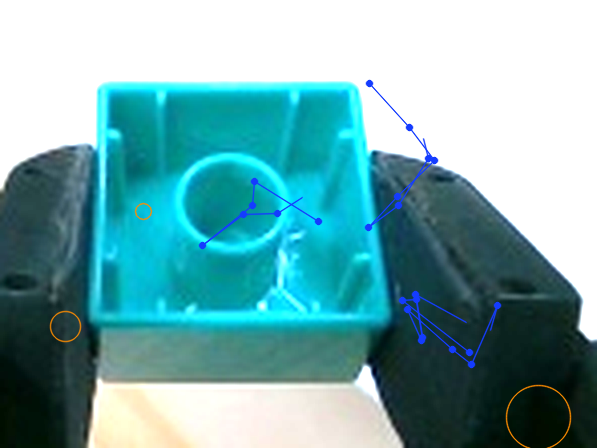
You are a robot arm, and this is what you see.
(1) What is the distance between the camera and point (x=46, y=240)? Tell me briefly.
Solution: Somewhere near 8.0cm.
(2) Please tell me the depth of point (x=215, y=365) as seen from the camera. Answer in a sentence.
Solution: The camera is 9.8cm from point (x=215, y=365).
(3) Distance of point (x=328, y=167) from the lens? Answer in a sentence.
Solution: It's roughly 10.7cm from the lens.
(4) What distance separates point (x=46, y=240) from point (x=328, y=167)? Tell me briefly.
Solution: 3.9cm
